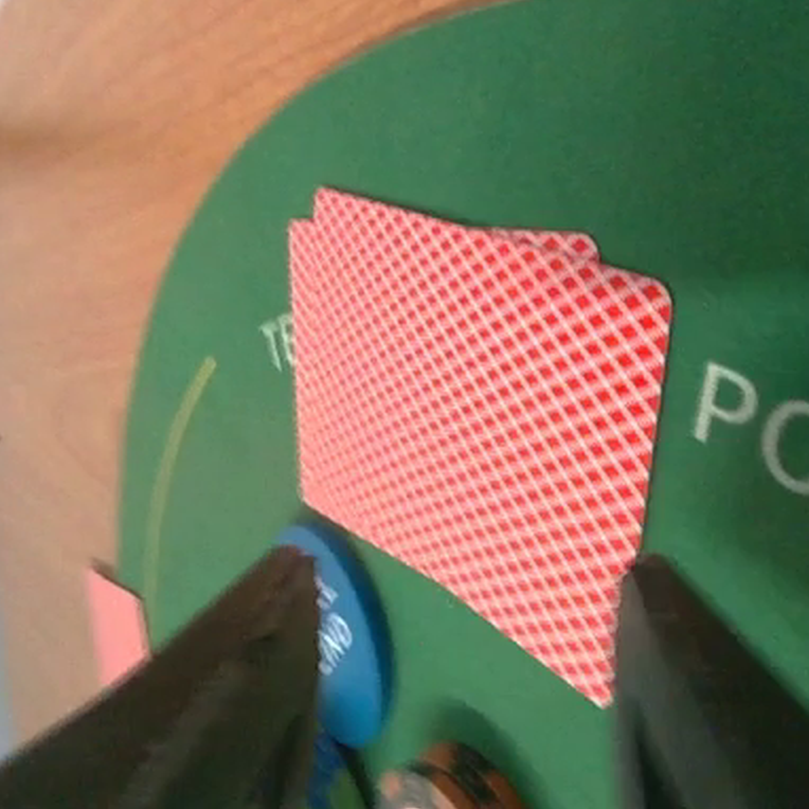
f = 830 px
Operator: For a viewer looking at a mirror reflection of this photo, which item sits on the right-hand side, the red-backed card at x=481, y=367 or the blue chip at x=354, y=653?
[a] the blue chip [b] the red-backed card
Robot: [a] the blue chip
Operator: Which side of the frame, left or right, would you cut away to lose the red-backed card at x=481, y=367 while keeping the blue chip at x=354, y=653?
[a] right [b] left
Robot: [a] right
